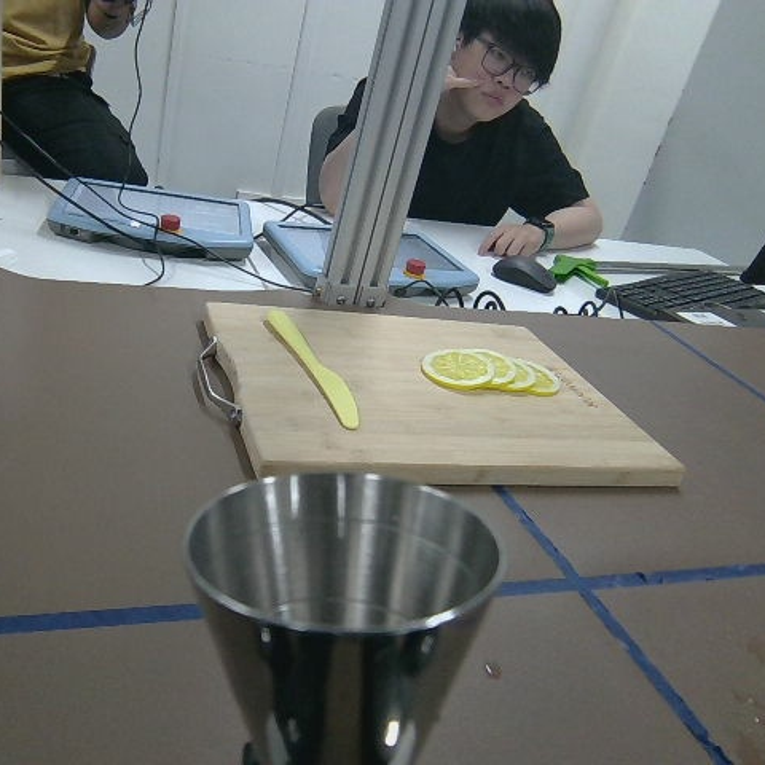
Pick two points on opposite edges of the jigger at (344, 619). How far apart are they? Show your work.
Physical size ≈ 4.1 cm
Edges: (206, 619), (480, 619)
Apparent size = 480 − 206 = 274 px
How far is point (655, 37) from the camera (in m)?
2.22
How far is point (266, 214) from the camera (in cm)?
130.3
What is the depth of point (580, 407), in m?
0.60
